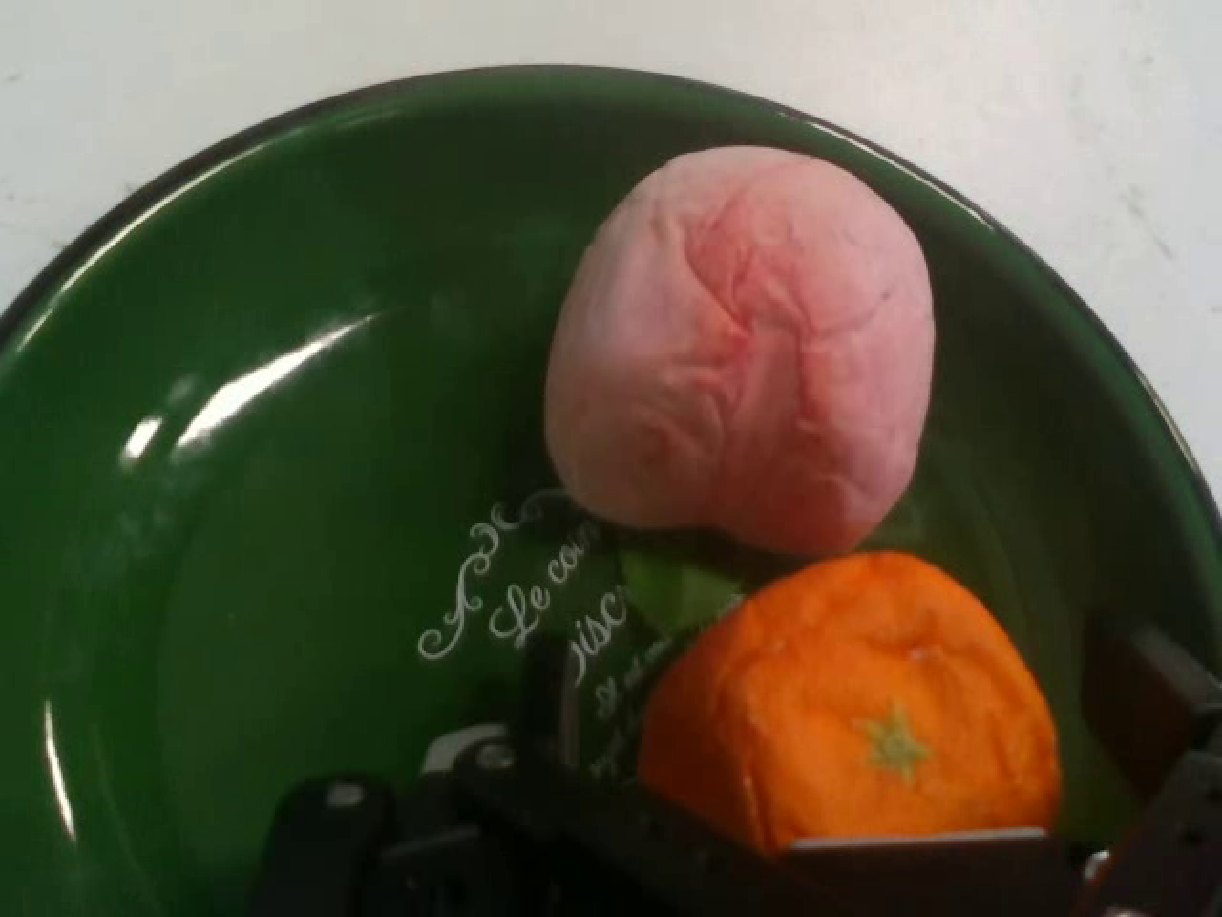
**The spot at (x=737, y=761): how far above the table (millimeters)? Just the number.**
41

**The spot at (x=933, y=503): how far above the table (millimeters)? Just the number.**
0

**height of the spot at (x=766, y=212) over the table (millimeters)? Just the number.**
64

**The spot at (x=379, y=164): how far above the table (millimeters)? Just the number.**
24

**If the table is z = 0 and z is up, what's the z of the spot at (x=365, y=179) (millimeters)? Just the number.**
22

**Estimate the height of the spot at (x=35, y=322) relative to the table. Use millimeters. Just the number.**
29

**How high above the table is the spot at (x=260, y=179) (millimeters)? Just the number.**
27

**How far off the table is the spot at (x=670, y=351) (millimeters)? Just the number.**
54

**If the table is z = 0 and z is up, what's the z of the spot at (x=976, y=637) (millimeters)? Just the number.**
45

